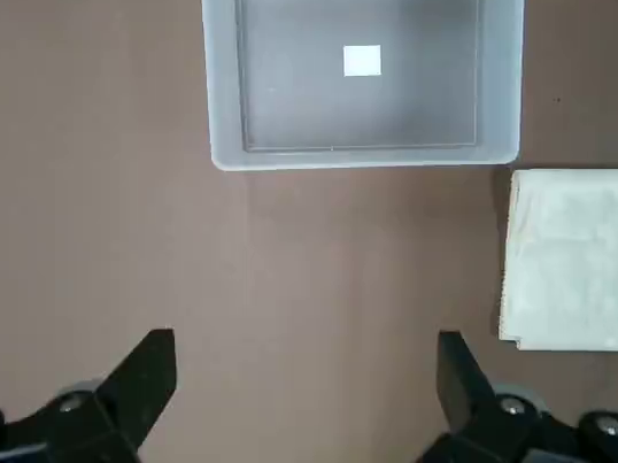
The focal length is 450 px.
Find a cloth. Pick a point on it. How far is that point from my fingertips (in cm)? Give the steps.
Where the fingertips would meet: pixel (309, 338), depth: about 15.6 cm
Cloth: pixel (602, 255), depth: about 56.8 cm
Ahead = object depth - fingertip depth = 56.8 - 15.6 = 41.2 cm
Right of the fingertips: about 35.4 cm
Down from the fingertips: about 2.9 cm
Total distance = sqrt(ahead^2 + right^2 + down^2) = sqrt(41.2^2 + 35.4^2 + 2.9^2) = 54.4 cm
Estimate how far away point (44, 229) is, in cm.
58.7
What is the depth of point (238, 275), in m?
0.592
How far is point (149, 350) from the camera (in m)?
0.124
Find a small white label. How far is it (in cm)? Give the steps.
Pixel: (362, 60)
Opposite edges: (343, 61), (380, 60)
Size in pixels = sqrt((380 - 343)^2 + (61 - 60)^2) = 37 px
Actual size: about 4.6 cm
Distance = focal length * actual size / size in pixels = 450 * 4.6 / 37 = 55.9 cm
